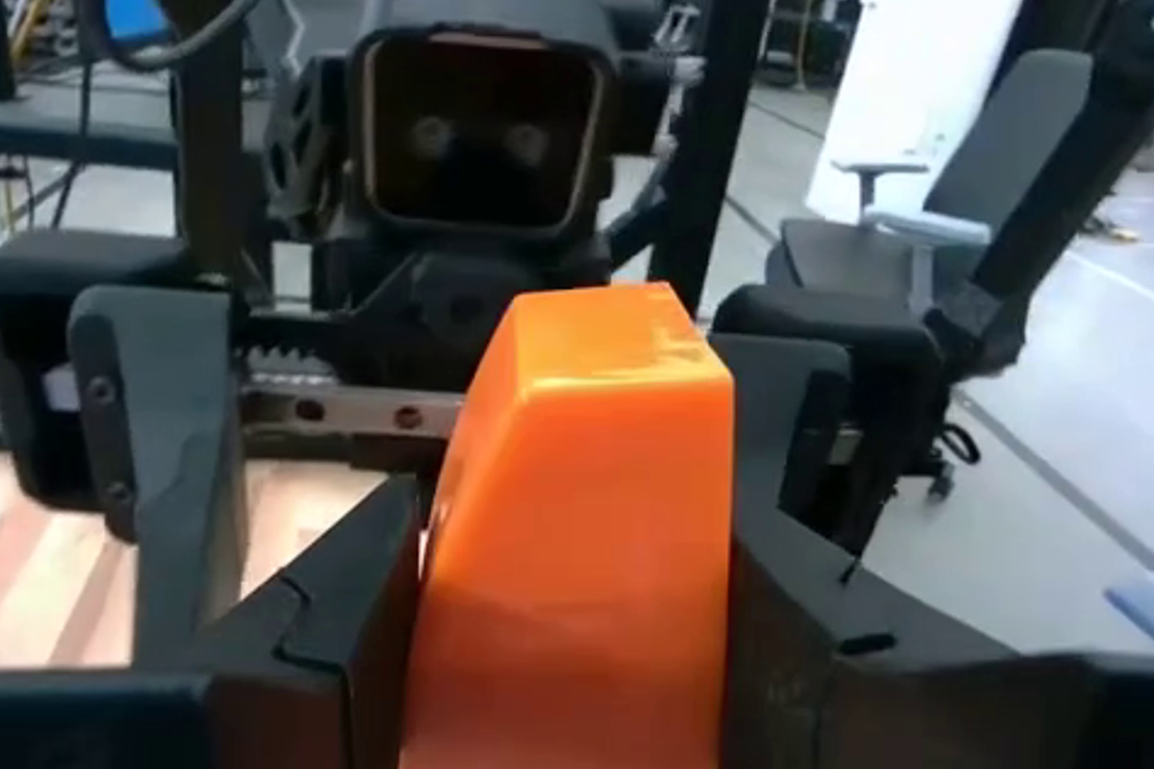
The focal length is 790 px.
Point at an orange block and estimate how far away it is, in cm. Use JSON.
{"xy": [566, 675], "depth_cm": 8.0}
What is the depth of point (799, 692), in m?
0.06
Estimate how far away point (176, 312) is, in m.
0.14
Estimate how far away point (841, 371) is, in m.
0.14
